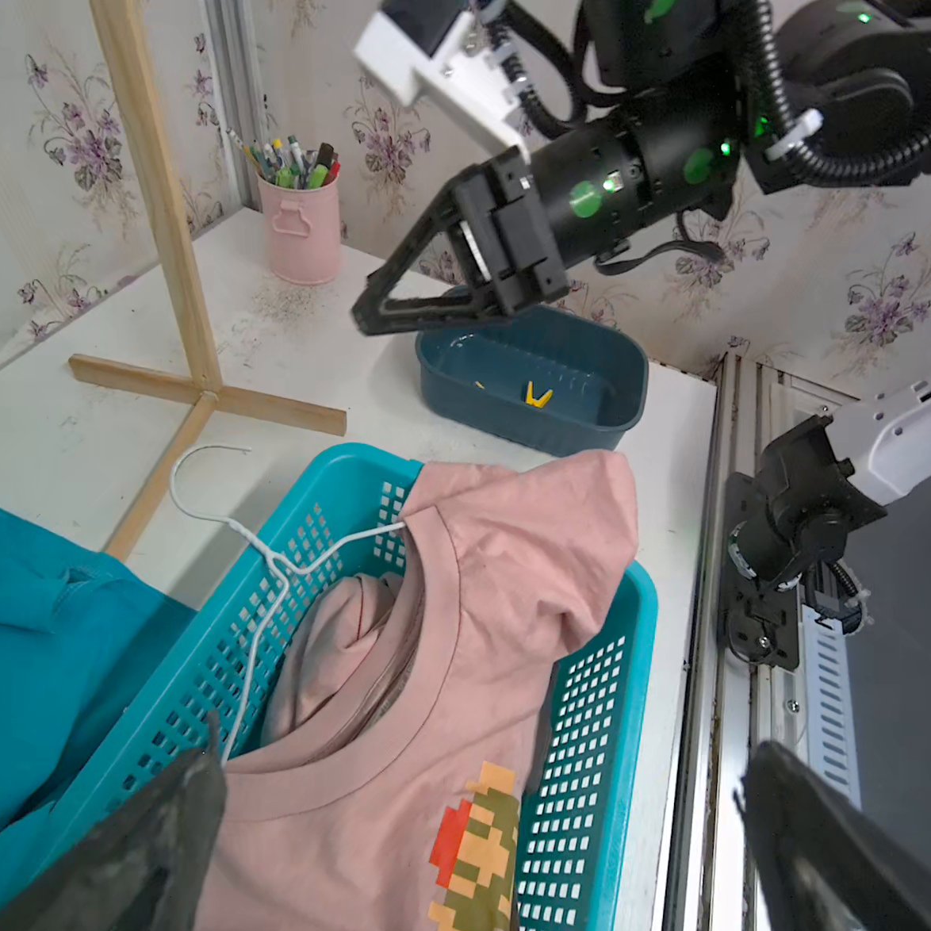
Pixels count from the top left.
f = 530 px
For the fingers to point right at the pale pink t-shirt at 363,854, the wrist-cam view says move down.
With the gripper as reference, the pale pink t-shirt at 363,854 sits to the left.
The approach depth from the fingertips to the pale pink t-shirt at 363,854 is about 11.2 centimeters.
